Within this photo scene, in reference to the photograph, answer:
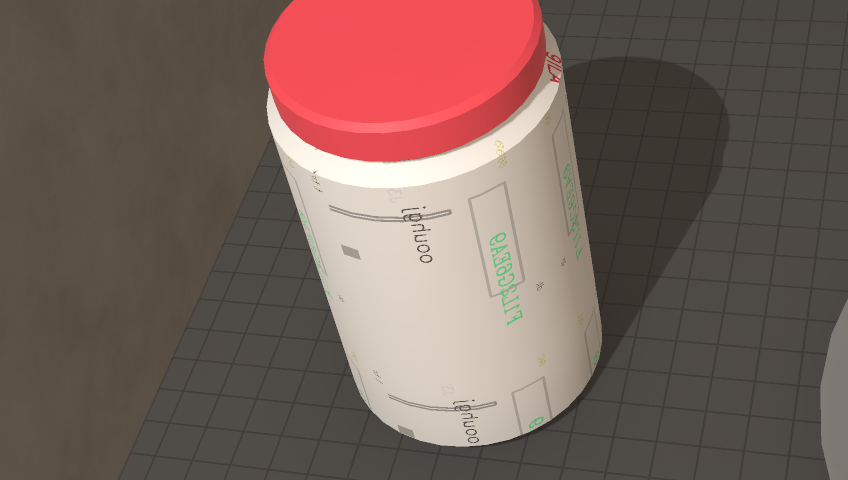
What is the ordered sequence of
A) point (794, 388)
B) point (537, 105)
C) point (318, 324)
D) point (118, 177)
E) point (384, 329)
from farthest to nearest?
point (118, 177)
point (318, 324)
point (794, 388)
point (384, 329)
point (537, 105)

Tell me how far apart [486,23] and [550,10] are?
0.242 metres

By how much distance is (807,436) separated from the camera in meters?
0.534

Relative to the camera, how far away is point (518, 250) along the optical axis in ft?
1.604

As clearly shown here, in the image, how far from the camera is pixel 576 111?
25.97 inches

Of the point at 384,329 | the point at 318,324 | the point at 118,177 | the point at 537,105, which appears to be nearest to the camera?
the point at 537,105

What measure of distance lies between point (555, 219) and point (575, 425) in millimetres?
91

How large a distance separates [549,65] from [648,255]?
0.466 ft

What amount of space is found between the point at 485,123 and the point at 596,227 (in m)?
0.169

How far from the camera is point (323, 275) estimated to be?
1.708 ft

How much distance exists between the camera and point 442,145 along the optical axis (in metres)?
0.454

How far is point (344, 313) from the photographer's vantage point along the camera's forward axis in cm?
52.4

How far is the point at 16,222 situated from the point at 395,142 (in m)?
0.281

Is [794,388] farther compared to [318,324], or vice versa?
[318,324]

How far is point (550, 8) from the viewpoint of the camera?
70.7 centimetres

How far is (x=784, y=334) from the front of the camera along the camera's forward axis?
0.564m

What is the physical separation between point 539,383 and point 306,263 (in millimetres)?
131

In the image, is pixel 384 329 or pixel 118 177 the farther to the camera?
pixel 118 177

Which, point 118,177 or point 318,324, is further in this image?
point 118,177

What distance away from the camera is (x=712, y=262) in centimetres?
59.2

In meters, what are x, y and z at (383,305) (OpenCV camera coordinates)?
(-0.012, 0.020, 0.502)

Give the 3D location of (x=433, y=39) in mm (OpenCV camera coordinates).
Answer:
(3, -58, 469)

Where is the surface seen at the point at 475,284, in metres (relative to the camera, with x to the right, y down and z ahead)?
(0.015, 0.013, 0.491)
